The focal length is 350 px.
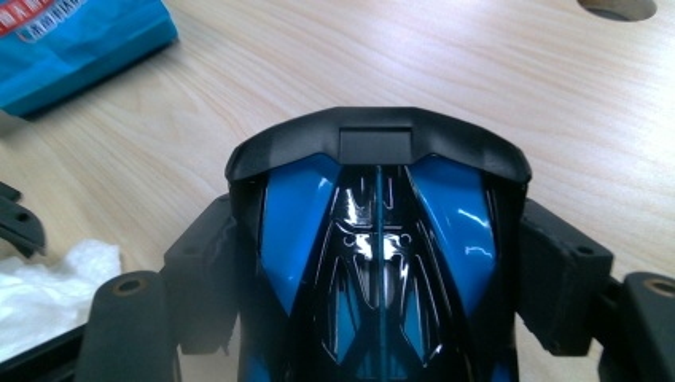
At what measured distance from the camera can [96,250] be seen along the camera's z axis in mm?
153

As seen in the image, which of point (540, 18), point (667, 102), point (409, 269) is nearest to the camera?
point (409, 269)

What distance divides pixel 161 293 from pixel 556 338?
7.5 cm

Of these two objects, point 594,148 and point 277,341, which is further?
point 594,148

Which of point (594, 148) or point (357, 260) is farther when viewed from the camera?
point (594, 148)

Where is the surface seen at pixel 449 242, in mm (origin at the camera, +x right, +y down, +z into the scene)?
(24, 11, 73)

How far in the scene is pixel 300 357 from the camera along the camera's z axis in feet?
0.243

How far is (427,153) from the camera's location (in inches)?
2.85

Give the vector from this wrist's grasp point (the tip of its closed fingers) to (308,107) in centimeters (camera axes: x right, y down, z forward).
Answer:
(-2.5, -5.4, 8.7)

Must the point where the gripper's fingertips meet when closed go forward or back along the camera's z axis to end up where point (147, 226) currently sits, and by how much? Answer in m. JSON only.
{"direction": "forward", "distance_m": 0.048}

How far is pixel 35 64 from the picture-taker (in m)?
0.191

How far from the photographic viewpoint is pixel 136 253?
15.3cm

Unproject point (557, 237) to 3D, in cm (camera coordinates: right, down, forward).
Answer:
(4.4, 1.0, 6.9)

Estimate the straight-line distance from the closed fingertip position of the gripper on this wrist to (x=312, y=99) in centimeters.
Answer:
11.1

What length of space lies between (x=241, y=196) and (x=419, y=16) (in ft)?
0.735

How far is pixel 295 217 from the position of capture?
0.245ft

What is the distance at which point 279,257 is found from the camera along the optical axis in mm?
74

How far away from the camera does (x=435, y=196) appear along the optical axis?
0.240 feet

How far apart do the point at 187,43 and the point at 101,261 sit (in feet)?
0.534

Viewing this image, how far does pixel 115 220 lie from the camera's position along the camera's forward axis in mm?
163

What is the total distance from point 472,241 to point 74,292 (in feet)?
0.490

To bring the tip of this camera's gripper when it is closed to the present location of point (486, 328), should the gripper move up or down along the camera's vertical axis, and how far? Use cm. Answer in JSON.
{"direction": "down", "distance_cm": 2.3}

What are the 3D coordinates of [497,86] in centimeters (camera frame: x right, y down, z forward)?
(9.3, -6.0, 20.0)

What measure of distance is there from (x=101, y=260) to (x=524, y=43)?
0.266 metres

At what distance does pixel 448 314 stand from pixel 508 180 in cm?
3.1

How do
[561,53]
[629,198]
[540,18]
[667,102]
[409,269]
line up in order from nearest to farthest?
[409,269] < [629,198] < [667,102] < [561,53] < [540,18]

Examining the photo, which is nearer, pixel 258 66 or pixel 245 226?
pixel 245 226
